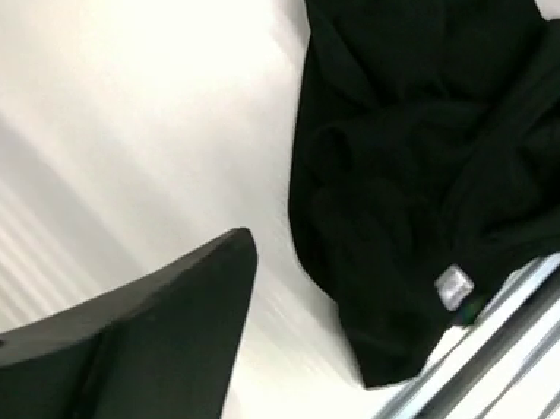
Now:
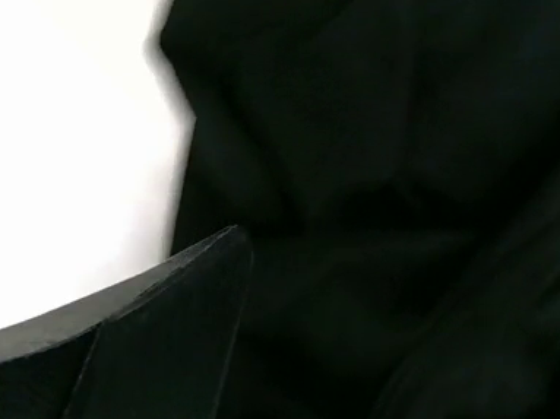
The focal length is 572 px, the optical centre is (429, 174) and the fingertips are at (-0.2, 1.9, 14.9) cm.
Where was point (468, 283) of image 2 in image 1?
[489, 127]
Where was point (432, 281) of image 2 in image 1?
[467, 130]
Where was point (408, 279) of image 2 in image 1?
[454, 129]
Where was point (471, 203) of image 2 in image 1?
[481, 90]
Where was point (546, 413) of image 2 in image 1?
[542, 207]
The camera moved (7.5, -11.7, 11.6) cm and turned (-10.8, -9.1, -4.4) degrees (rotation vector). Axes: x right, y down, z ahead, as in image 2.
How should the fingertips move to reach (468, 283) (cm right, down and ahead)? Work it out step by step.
Same point in image 1: (489, 127)
Lens distortion: small
Corrected for the turn = (489, 127) rotated by (10.8, 9.1, 4.4) degrees = (595, 21)
Shift in y = 21 - 283 = -262 px
Pixels from centre = 21 - 174 = -153 px
Depth = (focal length * move down - pixels from centre * move ahead) / shift = (572 * (-11.7) - (-153) * 11.6) / (-262) = (-6692.4 - (-1774.8)) / (-262) = -4917.6 / (-262) = 18.8 cm
Right of the camera = (x - centre x) * depth / focal length = (468 - 429) * 18.8 / 572 = 1.3 cm
Down from the camera = (y - centre y) * depth / focal length = (283 - 174) * 18.8 / 572 = 3.6 cm
Offset = (right, down, depth) - fingertips = (1.3, 3.6, 18.8) - (-0.2, 1.9, 14.9) = (1.5, 1.7, 3.9) cm
If I closed now, would that point be between the fingertips? no
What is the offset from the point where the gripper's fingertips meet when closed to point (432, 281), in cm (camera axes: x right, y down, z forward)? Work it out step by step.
Same point in image 1: (467, 130)
Lens distortion: small
Corrected for the turn = (467, 130) rotated by (10.8, 9.1, 4.4) degrees = (571, 23)
Shift in y = 23 - 281 = -258 px
Pixels from centre = 23 - 174 = -151 px
Depth = (focal length * move down - pixels from centre * move ahead) / shift = (572 * (-11.7) - (-151) * 11.6) / (-258) = (-6692.4 - (-1751.6)) / (-258) = -4940.8 / (-258) = 19.2 cm
Right of the camera = (x - centre x) * depth / focal length = (432 - 429) * 19.2 / 572 = 0.1 cm
Down from the camera = (y - centre y) * depth / focal length = (281 - 174) * 19.2 / 572 = 3.6 cm
Offset = (right, down, depth) - fingertips = (0.1, 3.6, 19.2) - (-0.2, 1.9, 14.9) = (0.3, 1.7, 4.3) cm
If I closed now, would that point be between the fingertips? no
